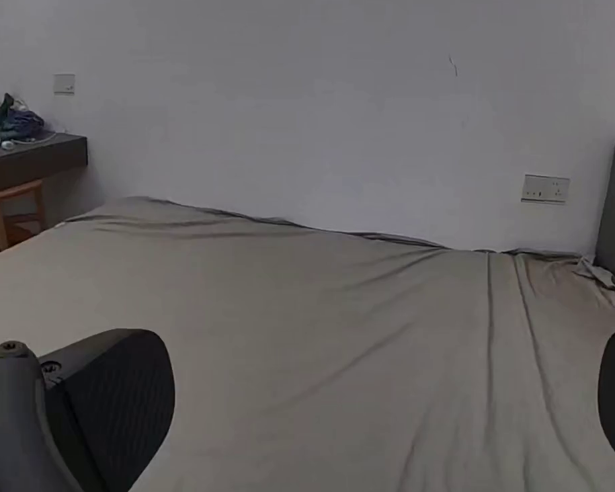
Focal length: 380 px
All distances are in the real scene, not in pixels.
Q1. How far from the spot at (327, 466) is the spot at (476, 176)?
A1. It comes to 1057 millimetres.

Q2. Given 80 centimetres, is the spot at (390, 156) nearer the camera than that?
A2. no

